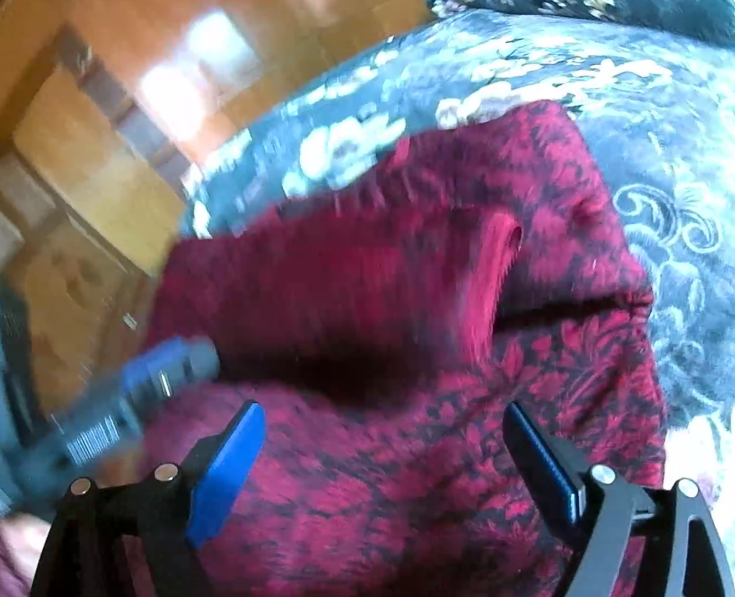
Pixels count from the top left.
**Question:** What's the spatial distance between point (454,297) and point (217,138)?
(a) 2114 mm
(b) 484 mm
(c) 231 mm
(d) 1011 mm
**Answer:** a

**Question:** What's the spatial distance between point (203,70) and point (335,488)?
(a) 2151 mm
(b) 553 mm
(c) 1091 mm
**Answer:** a

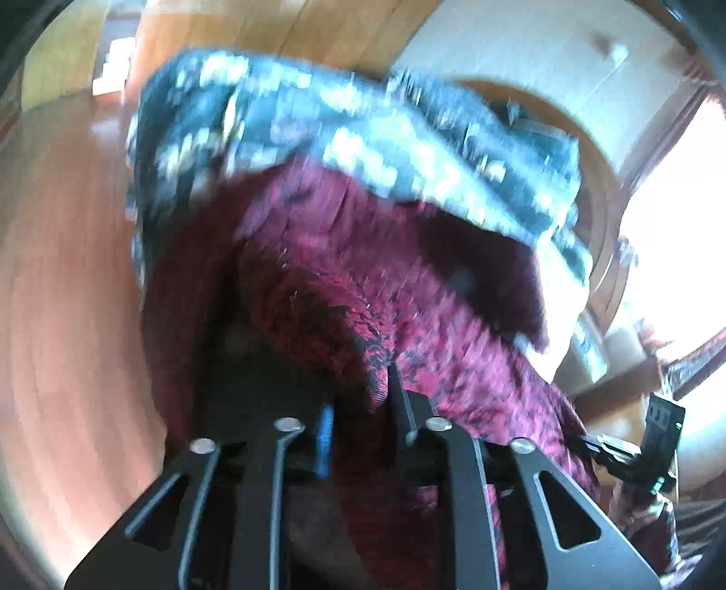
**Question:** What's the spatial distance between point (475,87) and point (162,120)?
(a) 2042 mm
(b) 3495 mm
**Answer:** a

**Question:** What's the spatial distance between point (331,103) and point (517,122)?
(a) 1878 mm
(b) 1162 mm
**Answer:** b

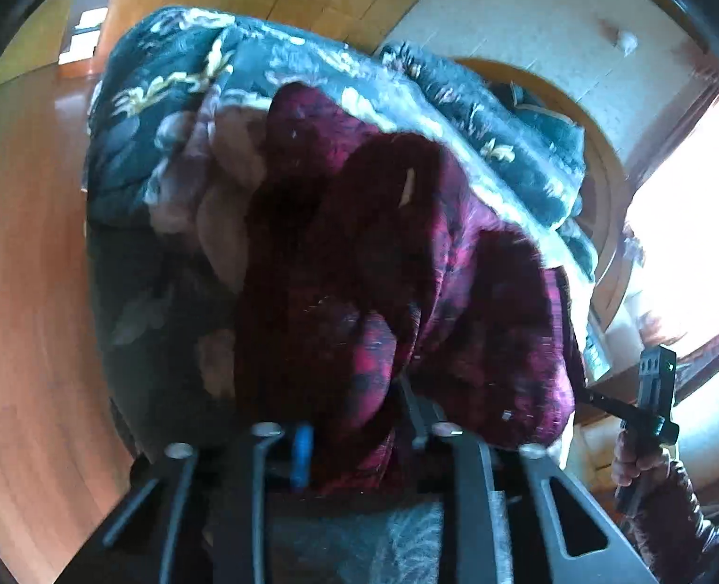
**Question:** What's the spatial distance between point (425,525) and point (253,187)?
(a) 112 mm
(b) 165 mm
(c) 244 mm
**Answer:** c

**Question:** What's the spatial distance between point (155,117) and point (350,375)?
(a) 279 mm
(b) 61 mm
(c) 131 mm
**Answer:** a

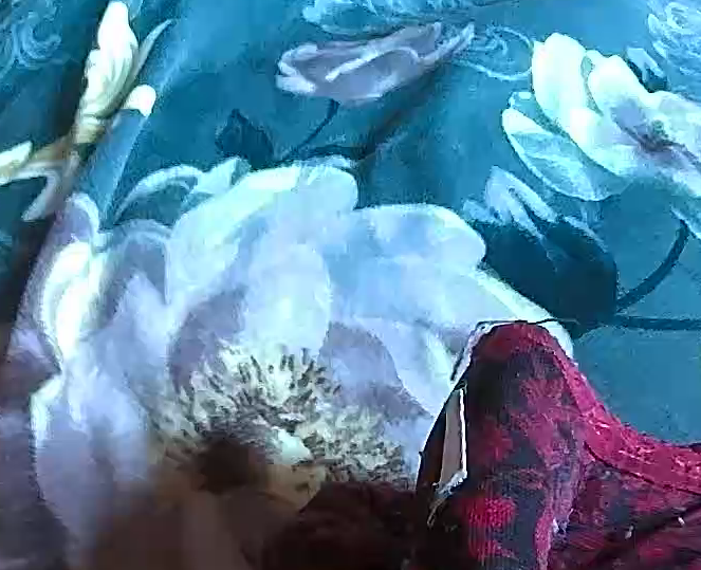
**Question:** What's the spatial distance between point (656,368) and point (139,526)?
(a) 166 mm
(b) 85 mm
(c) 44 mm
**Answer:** a

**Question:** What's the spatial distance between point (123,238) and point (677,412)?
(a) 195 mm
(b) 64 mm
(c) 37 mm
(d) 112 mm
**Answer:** a

